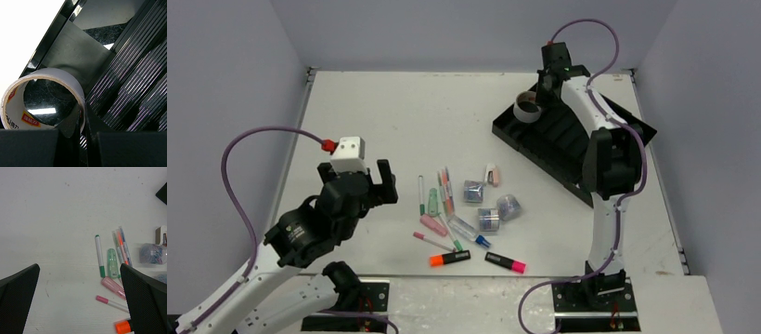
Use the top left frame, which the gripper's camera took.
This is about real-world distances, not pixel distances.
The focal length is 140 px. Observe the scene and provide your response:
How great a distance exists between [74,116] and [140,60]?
159 millimetres

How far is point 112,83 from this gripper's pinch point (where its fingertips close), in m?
0.09

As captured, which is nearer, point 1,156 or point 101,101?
point 1,156

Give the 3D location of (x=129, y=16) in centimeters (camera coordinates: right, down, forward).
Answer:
(6.9, -10.0, 20.5)

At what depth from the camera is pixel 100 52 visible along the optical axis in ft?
0.71

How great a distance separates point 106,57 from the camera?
218 mm

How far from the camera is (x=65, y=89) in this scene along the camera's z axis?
8.98 inches

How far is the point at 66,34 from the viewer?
0.21 m

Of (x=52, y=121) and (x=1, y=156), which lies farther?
(x=52, y=121)

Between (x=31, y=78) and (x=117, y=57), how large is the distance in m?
0.14

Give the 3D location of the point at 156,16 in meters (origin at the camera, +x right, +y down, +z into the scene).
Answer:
(0.107, -0.099, 0.199)

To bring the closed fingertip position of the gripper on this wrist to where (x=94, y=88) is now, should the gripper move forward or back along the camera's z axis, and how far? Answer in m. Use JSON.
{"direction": "forward", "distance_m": 0.076}

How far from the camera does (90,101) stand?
22.8cm

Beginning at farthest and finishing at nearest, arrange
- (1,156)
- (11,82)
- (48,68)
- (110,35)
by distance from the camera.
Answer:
(11,82) > (110,35) > (48,68) > (1,156)

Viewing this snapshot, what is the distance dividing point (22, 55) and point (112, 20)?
152 millimetres

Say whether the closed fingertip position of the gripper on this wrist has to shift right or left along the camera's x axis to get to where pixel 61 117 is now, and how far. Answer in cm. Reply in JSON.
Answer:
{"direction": "left", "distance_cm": 3.8}

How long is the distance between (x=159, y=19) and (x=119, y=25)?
0.06m

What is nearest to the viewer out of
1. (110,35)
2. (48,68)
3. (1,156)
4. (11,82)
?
(1,156)

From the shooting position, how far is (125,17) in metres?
0.20

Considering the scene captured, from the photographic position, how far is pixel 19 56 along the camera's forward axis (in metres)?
0.22

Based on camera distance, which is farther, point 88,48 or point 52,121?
point 52,121

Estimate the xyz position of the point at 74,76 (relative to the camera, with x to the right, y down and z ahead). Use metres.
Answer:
(-0.014, -0.012, 0.228)

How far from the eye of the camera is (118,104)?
228 mm

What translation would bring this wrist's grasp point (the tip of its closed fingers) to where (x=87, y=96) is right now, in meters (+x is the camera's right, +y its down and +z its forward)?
(0.007, 0.001, 0.077)

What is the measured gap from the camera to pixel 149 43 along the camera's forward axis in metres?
0.21

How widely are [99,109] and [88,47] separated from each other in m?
0.10

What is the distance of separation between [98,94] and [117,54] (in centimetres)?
7.2
